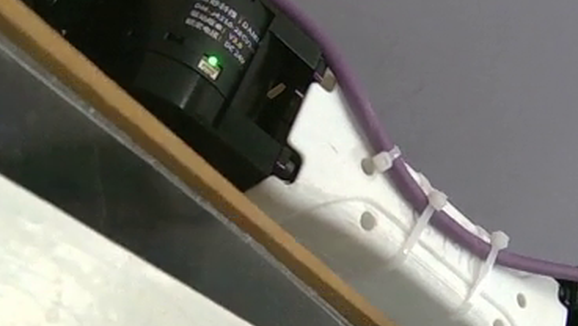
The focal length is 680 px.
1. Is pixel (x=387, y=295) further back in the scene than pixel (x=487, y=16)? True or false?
false
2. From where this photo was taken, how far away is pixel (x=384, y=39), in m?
about 0.688 m
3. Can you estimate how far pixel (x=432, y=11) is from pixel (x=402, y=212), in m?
about 0.423 m
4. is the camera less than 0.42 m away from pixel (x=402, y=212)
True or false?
true
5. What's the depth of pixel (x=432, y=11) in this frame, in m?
about 0.653 m
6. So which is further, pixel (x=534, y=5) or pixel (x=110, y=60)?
pixel (x=534, y=5)
